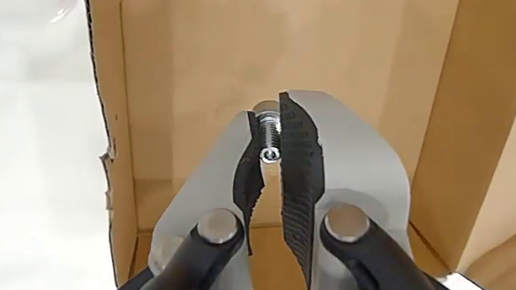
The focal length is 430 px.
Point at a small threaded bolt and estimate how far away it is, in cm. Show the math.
Location: (266, 113)
Endpoints: (264, 102), (274, 162)
Size in the image = √((274 - 264)² + (162 - 102)²) = 61 px
True size ≈ 1.9 cm
Distance = focal length · true size / size in the image = 430 · 1.9 / 61 = 13.4 cm
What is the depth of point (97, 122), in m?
0.256
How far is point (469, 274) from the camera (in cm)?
28.8
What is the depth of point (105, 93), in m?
0.190
